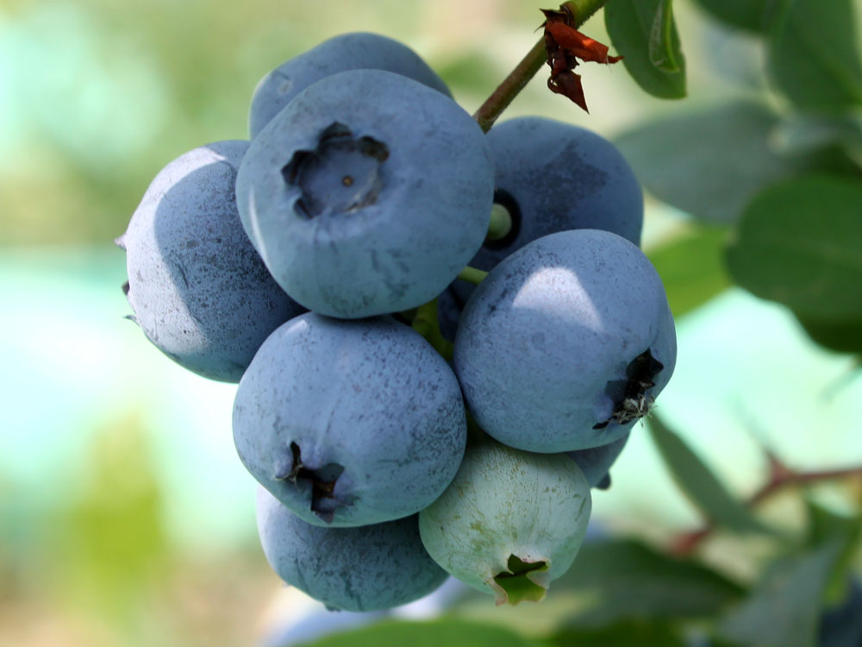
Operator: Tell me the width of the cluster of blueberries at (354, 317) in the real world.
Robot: 3.6 centimeters
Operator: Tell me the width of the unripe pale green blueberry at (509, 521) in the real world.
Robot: 1.1 centimeters
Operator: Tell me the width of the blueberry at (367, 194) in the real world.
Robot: 1.6 centimeters
